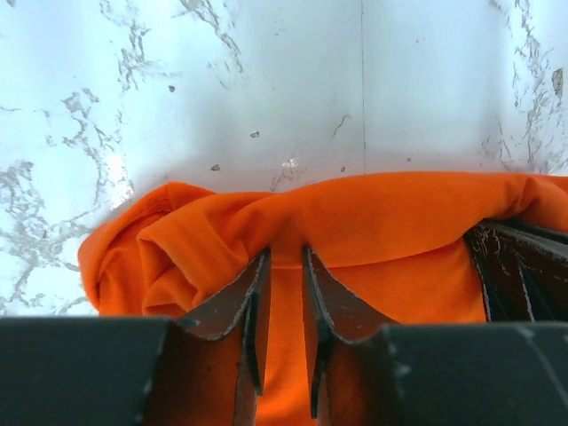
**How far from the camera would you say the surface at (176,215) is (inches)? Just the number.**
5.1

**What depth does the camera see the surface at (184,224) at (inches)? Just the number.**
5.0

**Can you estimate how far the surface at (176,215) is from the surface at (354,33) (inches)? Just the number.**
4.3

